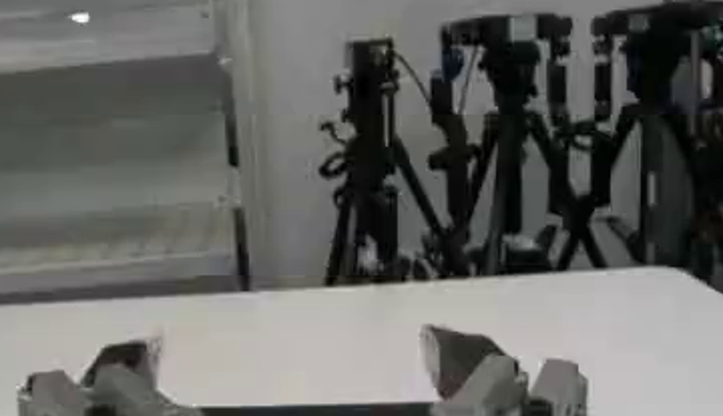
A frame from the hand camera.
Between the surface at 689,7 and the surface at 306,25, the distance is 0.8m.
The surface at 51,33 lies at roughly 1.4m from the camera.
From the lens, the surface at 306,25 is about 1.6m away.
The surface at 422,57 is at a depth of 1.6m.
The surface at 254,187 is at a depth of 1.5m.
